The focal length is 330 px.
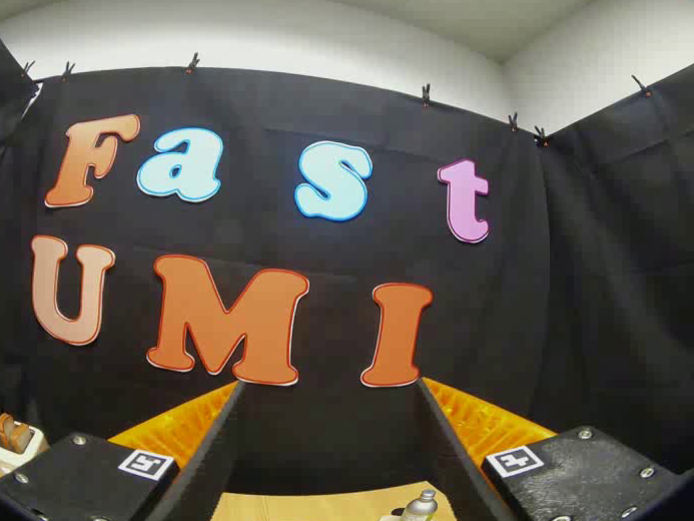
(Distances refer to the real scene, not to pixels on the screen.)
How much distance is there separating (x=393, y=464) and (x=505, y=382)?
39.5 centimetres

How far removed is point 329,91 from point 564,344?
1.008 metres

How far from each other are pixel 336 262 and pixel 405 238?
0.175 metres

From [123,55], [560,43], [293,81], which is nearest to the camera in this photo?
[293,81]

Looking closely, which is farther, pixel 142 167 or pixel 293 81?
pixel 293 81

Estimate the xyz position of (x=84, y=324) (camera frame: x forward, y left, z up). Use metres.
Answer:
(0.578, 0.613, -0.181)

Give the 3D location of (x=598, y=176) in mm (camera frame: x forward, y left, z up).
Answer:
(677, -693, 252)

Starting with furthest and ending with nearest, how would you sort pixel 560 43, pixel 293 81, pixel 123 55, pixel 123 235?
pixel 560 43 > pixel 123 55 > pixel 293 81 > pixel 123 235

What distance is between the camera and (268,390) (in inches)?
25.92

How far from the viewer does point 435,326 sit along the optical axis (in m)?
0.757

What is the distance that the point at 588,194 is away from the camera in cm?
71.0

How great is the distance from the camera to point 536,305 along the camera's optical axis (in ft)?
2.665

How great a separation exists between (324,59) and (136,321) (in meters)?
1.289

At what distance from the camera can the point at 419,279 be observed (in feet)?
2.491

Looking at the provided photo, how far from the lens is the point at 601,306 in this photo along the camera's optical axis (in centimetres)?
64.2

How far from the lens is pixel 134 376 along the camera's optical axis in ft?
1.947

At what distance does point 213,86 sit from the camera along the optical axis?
0.705m

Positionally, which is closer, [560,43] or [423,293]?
[423,293]

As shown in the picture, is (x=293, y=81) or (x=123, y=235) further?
(x=293, y=81)

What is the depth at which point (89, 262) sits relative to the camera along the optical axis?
595mm

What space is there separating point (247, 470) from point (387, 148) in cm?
98.8

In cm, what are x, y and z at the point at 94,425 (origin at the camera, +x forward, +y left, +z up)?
(54.6, 63.9, -50.0)

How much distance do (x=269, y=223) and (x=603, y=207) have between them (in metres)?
0.853
